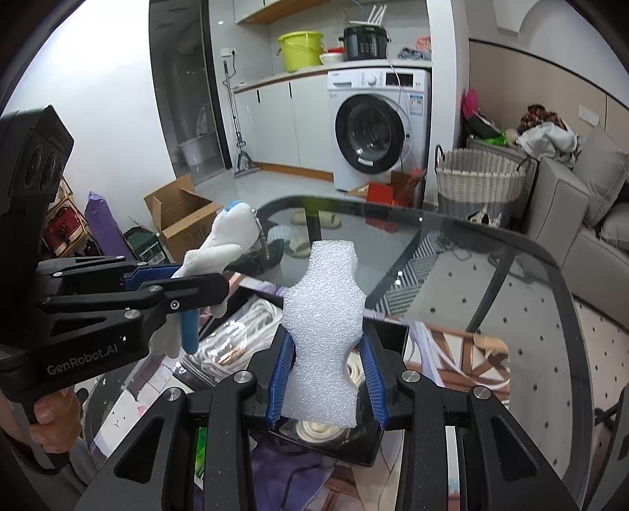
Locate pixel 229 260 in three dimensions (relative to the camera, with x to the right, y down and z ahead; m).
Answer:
(-0.055, -0.007, 0.131)

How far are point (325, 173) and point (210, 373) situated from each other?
68.23 inches

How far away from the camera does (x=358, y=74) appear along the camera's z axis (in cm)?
97.3

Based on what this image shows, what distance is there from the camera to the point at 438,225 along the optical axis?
18.14 inches

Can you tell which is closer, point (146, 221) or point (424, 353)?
point (424, 353)

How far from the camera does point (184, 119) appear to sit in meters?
1.62

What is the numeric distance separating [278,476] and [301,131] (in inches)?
73.79

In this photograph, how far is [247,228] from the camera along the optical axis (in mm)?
140

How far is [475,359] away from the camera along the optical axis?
225 millimetres

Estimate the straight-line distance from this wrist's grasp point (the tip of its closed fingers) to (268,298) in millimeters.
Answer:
113

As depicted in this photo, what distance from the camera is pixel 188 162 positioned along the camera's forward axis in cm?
193.0

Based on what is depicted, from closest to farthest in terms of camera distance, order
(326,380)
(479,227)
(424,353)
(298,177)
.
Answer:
1. (326,380)
2. (424,353)
3. (479,227)
4. (298,177)

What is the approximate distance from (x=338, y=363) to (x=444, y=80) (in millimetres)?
1296

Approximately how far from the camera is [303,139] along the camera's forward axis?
63.05 inches

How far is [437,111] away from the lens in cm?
90.5

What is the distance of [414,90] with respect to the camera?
868 mm

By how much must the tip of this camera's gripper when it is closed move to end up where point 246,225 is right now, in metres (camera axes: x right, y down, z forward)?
(-0.049, -0.065, 0.010)

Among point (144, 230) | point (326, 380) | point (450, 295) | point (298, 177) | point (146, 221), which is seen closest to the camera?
point (326, 380)

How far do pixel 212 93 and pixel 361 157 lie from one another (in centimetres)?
161.6

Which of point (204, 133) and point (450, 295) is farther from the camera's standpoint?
point (204, 133)

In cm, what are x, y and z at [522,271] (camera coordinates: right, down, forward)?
(95.6, -0.7, 89.0)

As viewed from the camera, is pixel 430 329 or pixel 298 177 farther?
pixel 298 177

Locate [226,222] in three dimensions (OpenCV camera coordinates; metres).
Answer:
(-0.059, -0.029, 0.132)

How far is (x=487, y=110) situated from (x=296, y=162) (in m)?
1.50

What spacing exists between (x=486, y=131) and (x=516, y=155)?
21.6 centimetres

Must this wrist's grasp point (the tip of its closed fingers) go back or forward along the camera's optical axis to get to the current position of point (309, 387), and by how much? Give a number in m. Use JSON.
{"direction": "back", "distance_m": 0.027}

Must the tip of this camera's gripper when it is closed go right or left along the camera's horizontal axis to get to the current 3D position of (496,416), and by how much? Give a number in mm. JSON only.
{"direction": "right", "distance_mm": 53}
